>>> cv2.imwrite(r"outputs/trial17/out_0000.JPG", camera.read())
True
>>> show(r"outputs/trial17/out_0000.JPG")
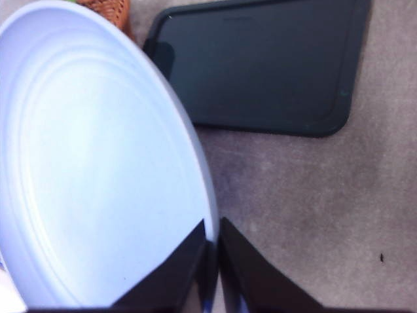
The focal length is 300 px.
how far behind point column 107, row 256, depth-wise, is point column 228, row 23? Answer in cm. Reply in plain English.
Depth-wise, point column 228, row 23 exceeds point column 107, row 256 by 16.7 cm.
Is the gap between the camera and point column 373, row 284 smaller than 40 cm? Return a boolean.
True
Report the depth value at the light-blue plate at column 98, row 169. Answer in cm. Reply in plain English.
In this image, the depth of the light-blue plate at column 98, row 169 is roughly 17.3 cm.
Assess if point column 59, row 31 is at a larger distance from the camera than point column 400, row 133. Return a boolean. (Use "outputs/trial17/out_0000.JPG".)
False
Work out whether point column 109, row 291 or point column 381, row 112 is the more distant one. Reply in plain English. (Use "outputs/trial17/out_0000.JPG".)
Out of point column 109, row 291 and point column 381, row 112, the one further from the camera is point column 381, row 112.
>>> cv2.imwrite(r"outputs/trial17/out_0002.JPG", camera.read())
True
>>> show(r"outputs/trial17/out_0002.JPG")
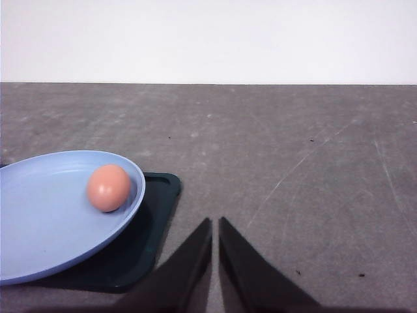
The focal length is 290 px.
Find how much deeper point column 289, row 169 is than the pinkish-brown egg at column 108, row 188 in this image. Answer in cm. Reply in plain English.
The range offset of point column 289, row 169 beyond the pinkish-brown egg at column 108, row 188 is 9.6 cm.
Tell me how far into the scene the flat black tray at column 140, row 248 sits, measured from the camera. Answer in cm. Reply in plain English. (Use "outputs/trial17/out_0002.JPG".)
Measured from the camera, the flat black tray at column 140, row 248 is 27.6 cm away.
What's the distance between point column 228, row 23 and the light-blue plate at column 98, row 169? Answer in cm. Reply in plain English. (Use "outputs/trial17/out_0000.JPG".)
Going straight from point column 228, row 23 to the light-blue plate at column 98, row 169 covers 25.2 cm.
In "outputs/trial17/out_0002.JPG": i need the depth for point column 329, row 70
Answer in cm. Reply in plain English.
Point column 329, row 70 appears at a camera distance of 67.1 cm.
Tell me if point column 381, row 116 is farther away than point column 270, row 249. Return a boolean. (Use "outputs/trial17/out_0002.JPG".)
True
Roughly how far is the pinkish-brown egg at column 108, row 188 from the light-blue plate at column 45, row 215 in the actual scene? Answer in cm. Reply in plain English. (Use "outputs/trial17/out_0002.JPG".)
The light-blue plate at column 45, row 215 lies at a distance from the pinkish-brown egg at column 108, row 188 of about 8.0 cm.
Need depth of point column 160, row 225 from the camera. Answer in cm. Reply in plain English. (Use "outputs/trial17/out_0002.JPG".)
Point column 160, row 225 is at a depth of 29.5 cm.
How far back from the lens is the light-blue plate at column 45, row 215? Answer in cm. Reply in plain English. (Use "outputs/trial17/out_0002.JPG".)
Judging by eye, the light-blue plate at column 45, row 215 is 31.1 cm from the camera.
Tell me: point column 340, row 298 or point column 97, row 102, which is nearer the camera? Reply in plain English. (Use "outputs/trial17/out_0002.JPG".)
For point column 340, row 298 versus point column 97, row 102, closer to the camera is point column 340, row 298.
